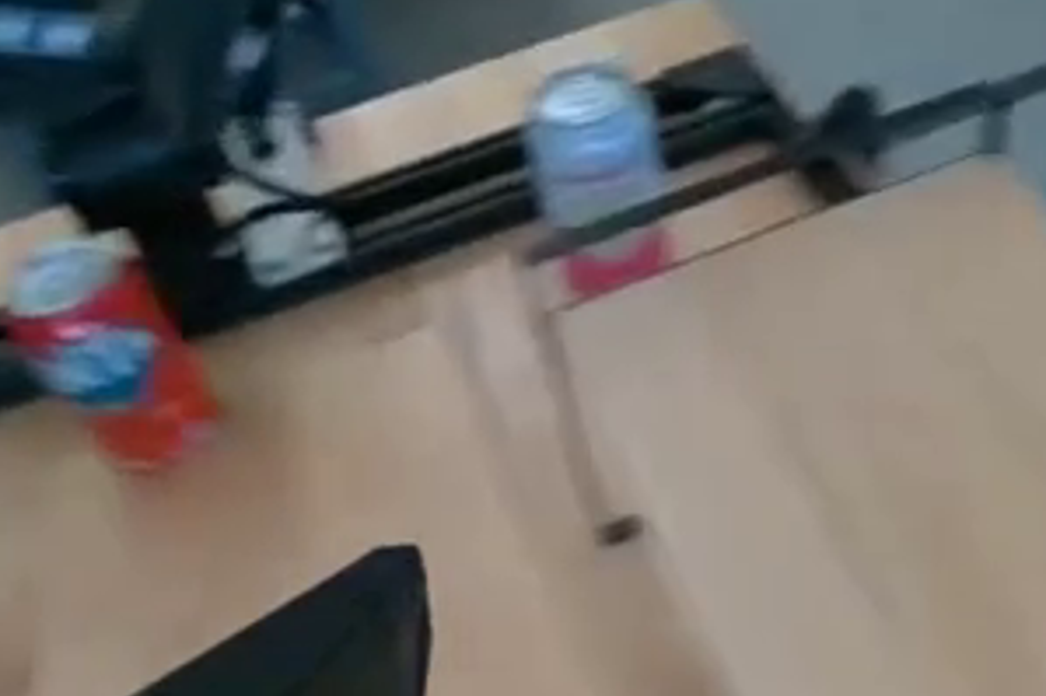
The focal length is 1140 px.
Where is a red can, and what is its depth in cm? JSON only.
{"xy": [85, 323], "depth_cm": 53.8}
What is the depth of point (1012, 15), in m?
2.133
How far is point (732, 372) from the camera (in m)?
0.412
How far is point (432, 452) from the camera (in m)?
0.602
